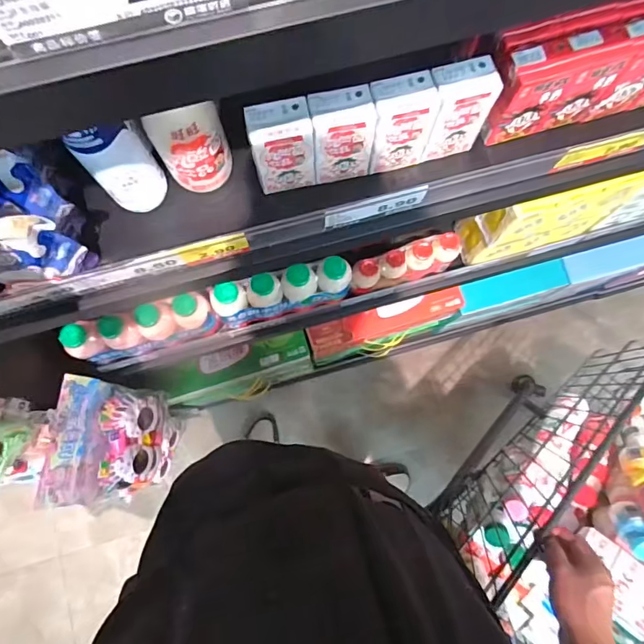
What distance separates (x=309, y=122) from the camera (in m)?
0.35

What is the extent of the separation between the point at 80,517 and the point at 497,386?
1.31 metres

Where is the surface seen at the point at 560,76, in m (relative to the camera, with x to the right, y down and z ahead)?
(0.190, -0.196, 0.364)

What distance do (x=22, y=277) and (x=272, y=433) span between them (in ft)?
3.51

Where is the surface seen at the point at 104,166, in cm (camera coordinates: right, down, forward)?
(-16.5, -11.8, 34.5)

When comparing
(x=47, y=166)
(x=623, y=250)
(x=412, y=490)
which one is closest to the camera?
(x=47, y=166)

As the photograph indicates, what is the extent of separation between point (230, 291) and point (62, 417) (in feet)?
0.94

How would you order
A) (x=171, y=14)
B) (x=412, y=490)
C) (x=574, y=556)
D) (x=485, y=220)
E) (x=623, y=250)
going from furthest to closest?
(x=412, y=490) → (x=623, y=250) → (x=485, y=220) → (x=574, y=556) → (x=171, y=14)

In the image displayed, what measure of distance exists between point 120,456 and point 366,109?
2.056ft

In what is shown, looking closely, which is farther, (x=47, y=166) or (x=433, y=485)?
(x=433, y=485)

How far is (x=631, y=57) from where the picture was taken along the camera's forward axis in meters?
0.36

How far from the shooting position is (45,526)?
4.288ft

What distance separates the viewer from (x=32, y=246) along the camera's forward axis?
315 mm

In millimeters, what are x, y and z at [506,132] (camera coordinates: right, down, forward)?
(171, -176, 422)

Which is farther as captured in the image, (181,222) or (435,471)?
(435,471)

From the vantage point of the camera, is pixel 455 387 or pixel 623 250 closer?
pixel 623 250

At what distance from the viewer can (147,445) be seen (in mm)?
756

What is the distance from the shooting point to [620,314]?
1489mm

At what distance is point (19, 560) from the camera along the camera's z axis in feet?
4.30

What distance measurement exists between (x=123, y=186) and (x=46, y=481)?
1.480 ft

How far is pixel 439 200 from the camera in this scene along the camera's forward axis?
16.56 inches

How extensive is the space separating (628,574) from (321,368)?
0.78m

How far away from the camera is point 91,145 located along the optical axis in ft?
1.04
